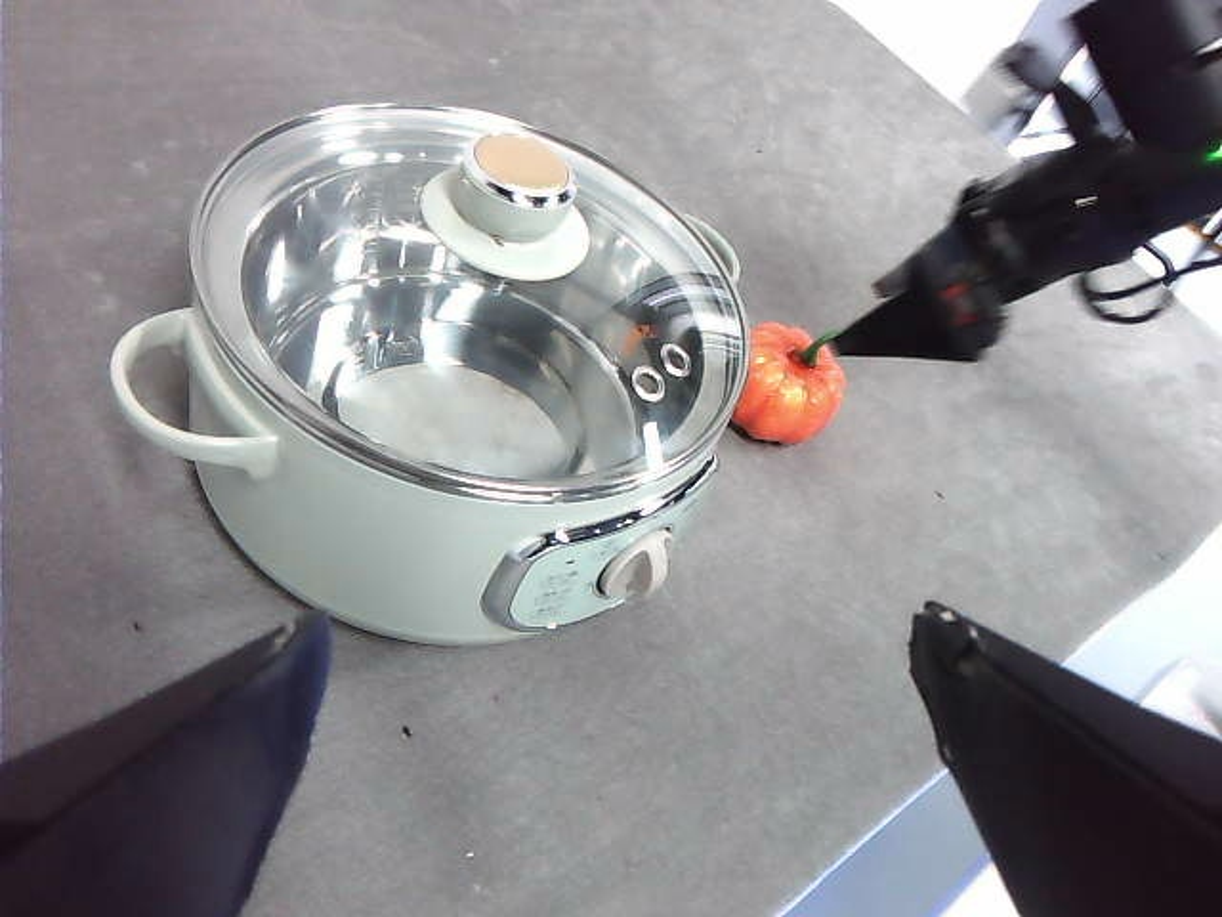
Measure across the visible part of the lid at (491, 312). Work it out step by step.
True span ≈ 23.4 cm
Edges: (202, 198), (731, 407)
Span in pixels = sqrt((731 - 202)^2 + (407 - 198)^2) = 569 px
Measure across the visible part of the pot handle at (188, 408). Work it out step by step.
True span ≈ 3.5 cm
Edges: (145, 437), (227, 384)
Span in pixels = sqrt((227 - 145)^2 + (437 - 384)^2) = 98 px
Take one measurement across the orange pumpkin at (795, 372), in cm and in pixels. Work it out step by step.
True span ≈ 7.5 cm
Edges: (779, 442), (805, 332)
Span in pixels = sqrt((805 - 779)^2 + (442 - 332)^2) = 113 px
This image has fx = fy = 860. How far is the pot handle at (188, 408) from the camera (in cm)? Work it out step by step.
Depth = focal length * true span / span in pixels = 860 * 3.5 / 98 = 30.7 cm
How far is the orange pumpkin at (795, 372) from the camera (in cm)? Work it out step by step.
Depth = focal length * true span / span in pixels = 860 * 7.5 / 113 = 57.1 cm
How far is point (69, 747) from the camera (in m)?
0.089
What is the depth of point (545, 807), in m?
0.388
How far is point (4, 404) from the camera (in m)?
0.426
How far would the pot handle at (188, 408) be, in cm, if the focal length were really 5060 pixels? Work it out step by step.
Depth = focal length * true span / span in pixels = 5060 * 3.5 / 98 = 180.7 cm
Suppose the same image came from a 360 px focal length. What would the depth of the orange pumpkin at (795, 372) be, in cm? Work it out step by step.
Depth = focal length * true span / span in pixels = 360 * 7.5 / 113 = 23.9 cm
